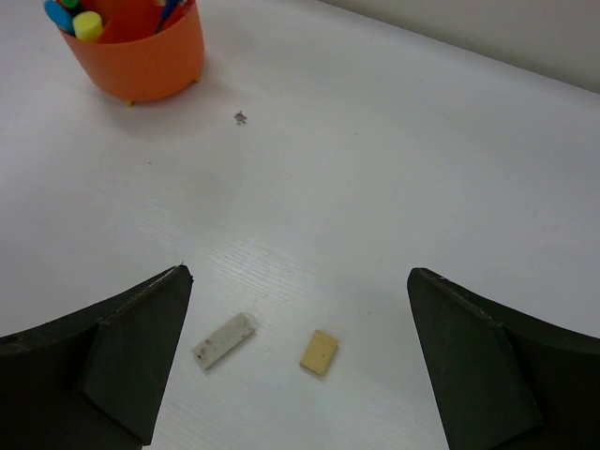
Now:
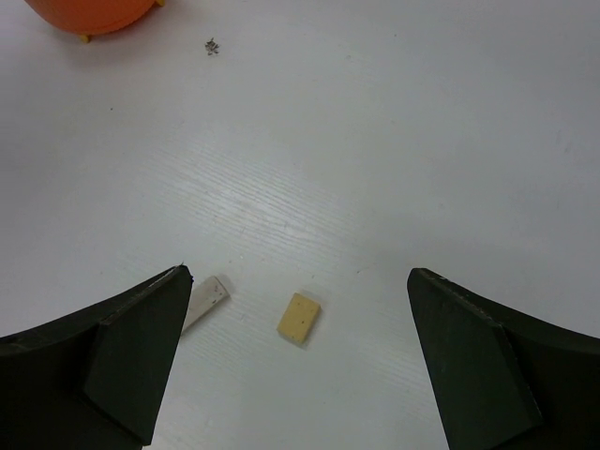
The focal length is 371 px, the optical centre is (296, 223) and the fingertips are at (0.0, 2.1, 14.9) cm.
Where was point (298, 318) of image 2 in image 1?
[319, 352]
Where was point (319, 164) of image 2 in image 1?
[333, 220]
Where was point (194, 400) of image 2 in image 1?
[221, 430]
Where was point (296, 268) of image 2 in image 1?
[316, 308]
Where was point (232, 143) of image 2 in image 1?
[258, 199]
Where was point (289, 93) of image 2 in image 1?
[306, 159]
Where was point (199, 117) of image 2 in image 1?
[228, 175]
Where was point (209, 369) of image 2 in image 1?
[236, 400]
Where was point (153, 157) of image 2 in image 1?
[185, 207]
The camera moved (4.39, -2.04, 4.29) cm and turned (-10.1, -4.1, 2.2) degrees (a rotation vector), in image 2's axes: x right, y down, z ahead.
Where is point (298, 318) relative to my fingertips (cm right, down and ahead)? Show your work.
Same point in image 1: (319, 352)
Lens distortion: small
Corrected for the turn = (319, 352) rotated by (10.1, 4.1, -2.2) degrees = (348, 281)
Disparity in x = 348 − 298 = 50 px
Pixels from centre = 348 − 296 = 52 px
Depth = (focal length × move right − pixels from centre × move ahead) ÷ disparity = (371 × 4.39 − 52 × 4.29) ÷ 50 = (1628.69 − 223.08) ÷ 50 = 1405.61 ÷ 50 = 28.1 cm
Right of the camera = (x − centre x) × depth ÷ focal length = (298 − 296) × 28.1 ÷ 371 = 0.2 cm
Down from the camera = (y − centre y) × depth ÷ focal length = (318 − 223) × 28.1 ÷ 371 = 7.2 cm
From the fingertips = (right, down, depth) − fingertips = (0.2, 7.2, 28.1) − (0.0, 2.1, 14.9) = (0.2, 5.1, 13.2) cm
Would the fingertips close on that exact spot? no
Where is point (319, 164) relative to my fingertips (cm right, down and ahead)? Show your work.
Same point in image 1: (333, 220)
Lens distortion: small
Corrected for the turn = (333, 220) rotated by (10.1, 4.1, -2.2) degrees = (360, 151)
Disparity in x = 360 − 319 = 41 px
Pixels from centre = 360 − 296 = 64 px
Depth = (focal length × move right − pixels from centre × move ahead) ÷ disparity = (371 × 4.39 − 64 × 4.29) ÷ 41 = (1628.69 − 274.56) ÷ 41 = 1354.13 ÷ 41 = 33.0 cm
Right of the camera = (x − centre x) × depth ÷ focal length = (319 − 296) × 33.0 ÷ 371 = 2.0 cm
Down from the camera = (y − centre y) × depth ÷ focal length = (164 − 223) × 33.0 ÷ 371 = -5.2 cm
From the fingertips = (right, down, depth) − fingertips = (2.0, -5.2, 33.0) − (0.0, 2.1, 14.9) = (2.0, -7.3, 18.1) cm
Would the fingertips close on that exact spot? no
